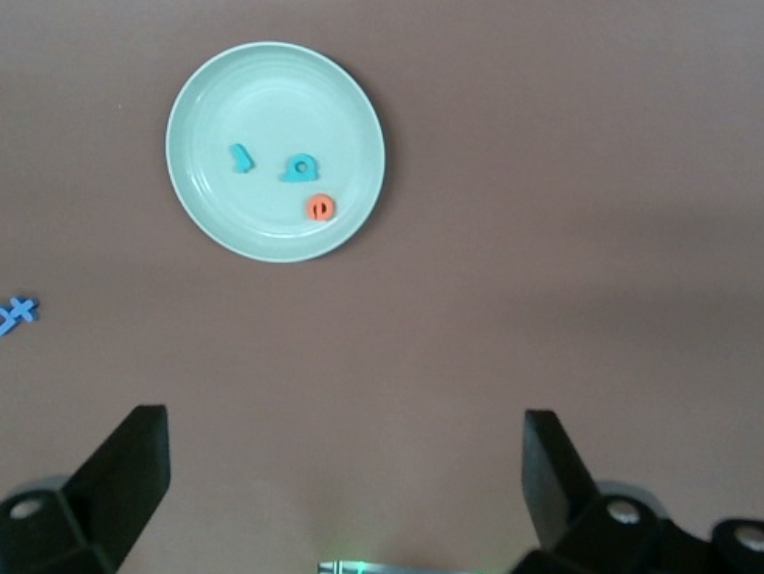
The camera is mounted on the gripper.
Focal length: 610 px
Operator: need to line up on the blue plate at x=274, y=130, how much each way
a: 93 millimeters right, 80 millimeters down
b: 93 millimeters left, 80 millimeters up
c: 93 millimeters left, 80 millimeters down
d: 93 millimeters right, 80 millimeters up
Robot: b
Operator: How far does the hand have to reach forward to get level with the blue plate?
a: 227 millimeters
b: 719 millimeters
c: 404 millimeters
d: 1280 millimeters
Robot: c
